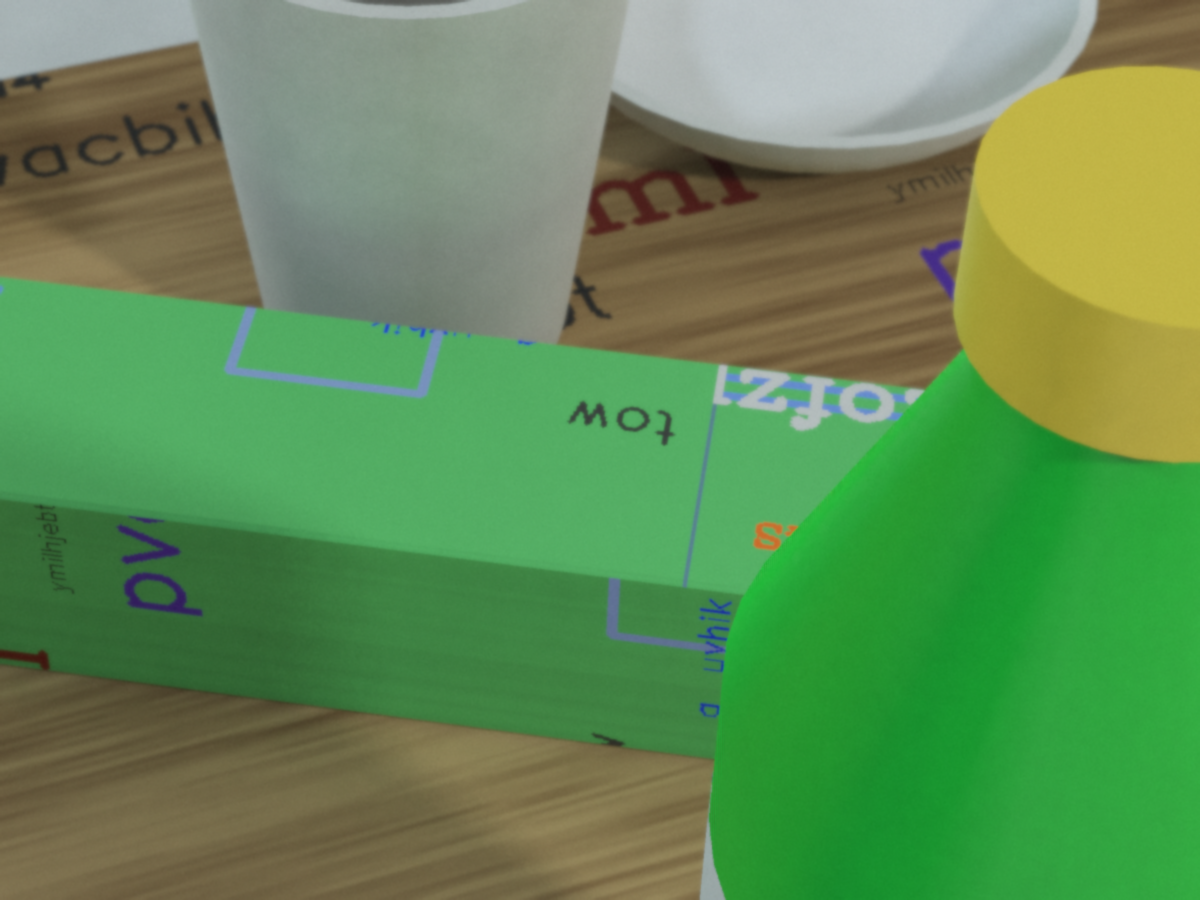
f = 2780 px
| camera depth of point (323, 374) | 406 millimetres. |
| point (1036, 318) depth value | 198 millimetres. |
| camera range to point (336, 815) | 396 millimetres. |
